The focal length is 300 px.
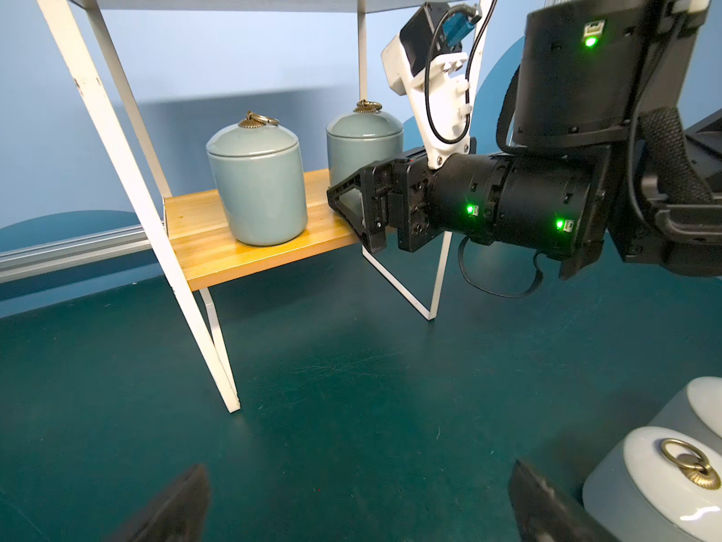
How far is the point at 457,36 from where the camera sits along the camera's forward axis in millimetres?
200

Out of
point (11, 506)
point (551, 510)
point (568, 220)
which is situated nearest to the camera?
point (551, 510)

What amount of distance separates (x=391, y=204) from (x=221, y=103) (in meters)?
0.416

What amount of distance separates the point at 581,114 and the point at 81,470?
0.450 meters

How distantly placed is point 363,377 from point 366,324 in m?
0.080

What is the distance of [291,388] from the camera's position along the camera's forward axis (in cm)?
33.2

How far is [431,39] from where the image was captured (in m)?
0.194

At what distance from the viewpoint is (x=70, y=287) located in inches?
18.83

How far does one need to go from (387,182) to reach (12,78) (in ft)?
1.628

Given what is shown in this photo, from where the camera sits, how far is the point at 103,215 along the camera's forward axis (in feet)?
1.582

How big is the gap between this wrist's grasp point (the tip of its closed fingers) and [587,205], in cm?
16.6

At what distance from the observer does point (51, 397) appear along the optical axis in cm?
32.4

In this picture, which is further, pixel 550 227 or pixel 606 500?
pixel 606 500

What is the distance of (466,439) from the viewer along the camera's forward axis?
28.8 centimetres

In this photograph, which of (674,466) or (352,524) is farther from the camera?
(352,524)

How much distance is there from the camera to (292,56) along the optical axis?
0.514 meters

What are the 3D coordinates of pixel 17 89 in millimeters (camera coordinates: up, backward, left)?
(209, -388, 423)

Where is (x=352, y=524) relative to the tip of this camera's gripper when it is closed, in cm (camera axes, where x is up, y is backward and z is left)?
(-13.7, -14.3, 0.6)

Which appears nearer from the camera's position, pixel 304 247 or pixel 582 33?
pixel 582 33

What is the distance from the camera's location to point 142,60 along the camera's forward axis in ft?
1.411

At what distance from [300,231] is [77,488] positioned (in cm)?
29.2

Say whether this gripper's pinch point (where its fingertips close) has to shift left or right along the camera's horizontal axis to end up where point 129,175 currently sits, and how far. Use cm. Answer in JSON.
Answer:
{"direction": "left", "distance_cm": 14.3}

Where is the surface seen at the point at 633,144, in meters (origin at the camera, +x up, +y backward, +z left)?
(0.053, -0.143, -0.123)

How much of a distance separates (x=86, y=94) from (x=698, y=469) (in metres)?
0.420

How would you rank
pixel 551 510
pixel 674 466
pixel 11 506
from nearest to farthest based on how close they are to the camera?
pixel 551 510
pixel 674 466
pixel 11 506

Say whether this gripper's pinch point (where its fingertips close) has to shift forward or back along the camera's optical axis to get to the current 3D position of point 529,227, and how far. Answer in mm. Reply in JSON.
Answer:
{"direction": "forward", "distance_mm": 90}

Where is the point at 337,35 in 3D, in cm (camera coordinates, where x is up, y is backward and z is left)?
(36.3, -53.4, 4.0)
